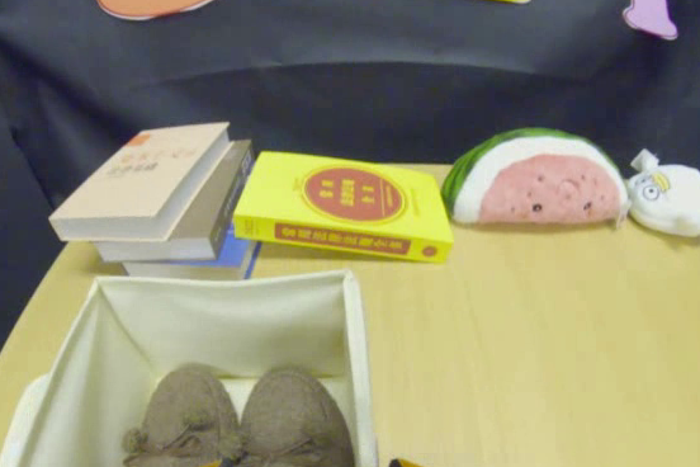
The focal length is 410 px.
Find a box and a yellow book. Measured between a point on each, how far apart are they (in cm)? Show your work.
Box: pixel (241, 326), depth ≈ 28.5 cm
Yellow book: pixel (320, 202), depth ≈ 49.7 cm
Difference in the image plane ≈ 16.2 cm
Depth difference = 49.7 − 28.5 = 21.2 cm
Straight-line distance = √(difference in the image plane² + depth difference²) = √(16.2² + 21.2²) = 26.7 cm
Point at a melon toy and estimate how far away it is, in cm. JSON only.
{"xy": [534, 177], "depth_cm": 48.5}
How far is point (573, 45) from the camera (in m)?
0.564
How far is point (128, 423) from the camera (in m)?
0.284
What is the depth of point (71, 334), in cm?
22.9
